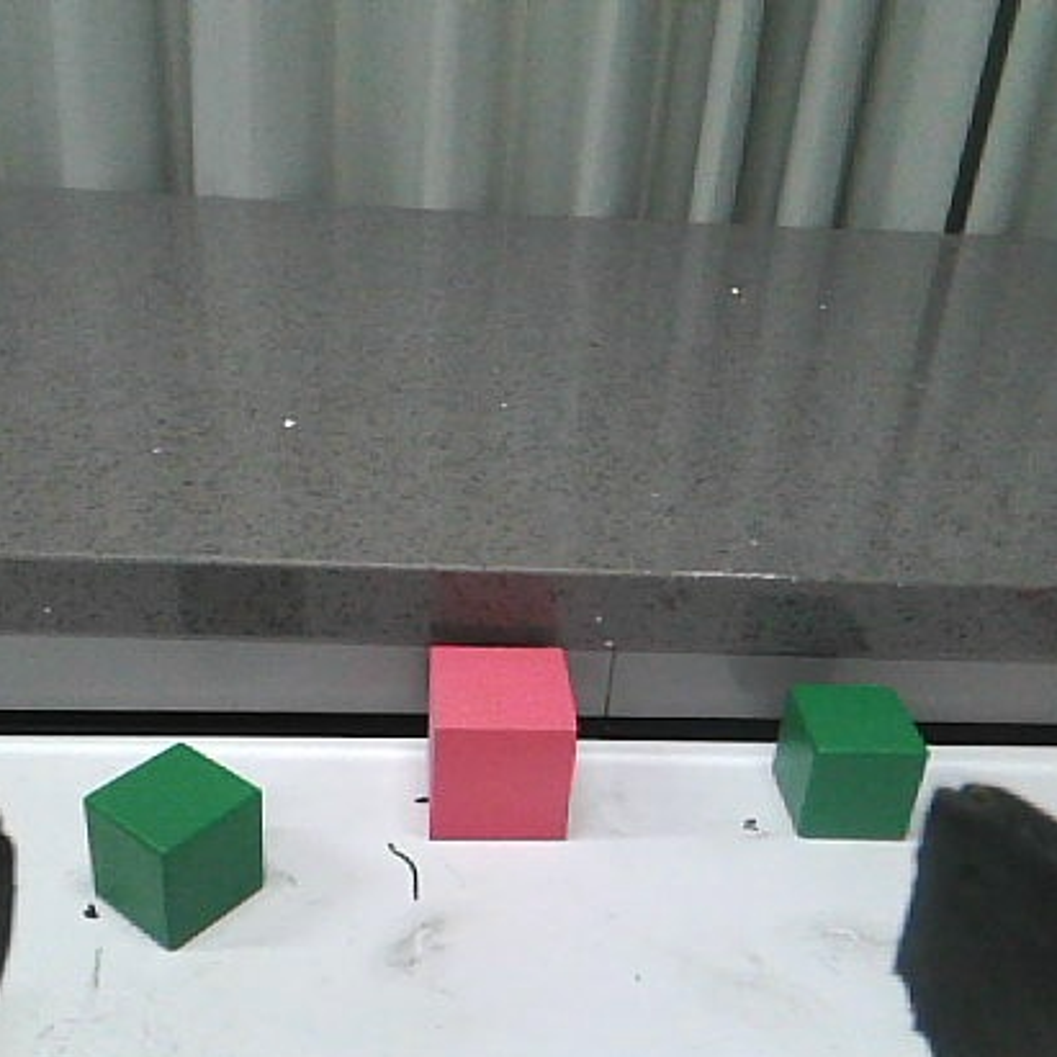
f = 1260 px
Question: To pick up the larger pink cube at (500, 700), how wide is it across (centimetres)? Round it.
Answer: approx. 6 cm

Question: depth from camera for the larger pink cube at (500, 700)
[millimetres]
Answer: approx. 522 mm

